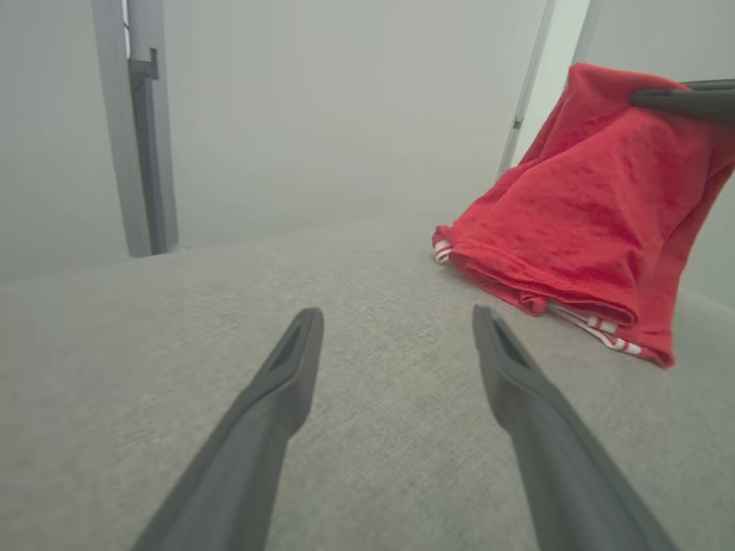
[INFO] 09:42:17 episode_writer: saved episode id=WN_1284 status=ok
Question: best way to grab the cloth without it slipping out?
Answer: pinch a folded edge firmly

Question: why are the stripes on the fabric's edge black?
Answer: They aren't black, the stripes are white.

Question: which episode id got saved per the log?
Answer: WN_1284

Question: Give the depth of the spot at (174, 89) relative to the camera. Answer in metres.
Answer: 0.503 m.

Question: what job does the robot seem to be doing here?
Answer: handling or folding a cloth

